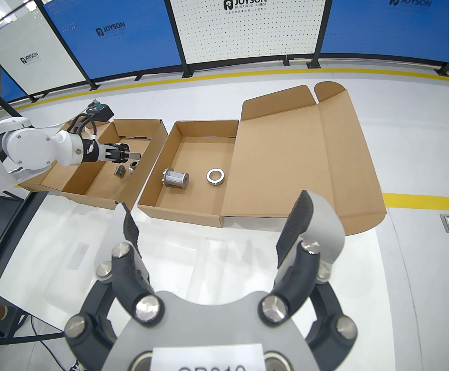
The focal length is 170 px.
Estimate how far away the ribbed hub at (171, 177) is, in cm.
45.6
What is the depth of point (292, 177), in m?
0.325
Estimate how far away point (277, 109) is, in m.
0.439
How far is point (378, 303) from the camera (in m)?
0.279
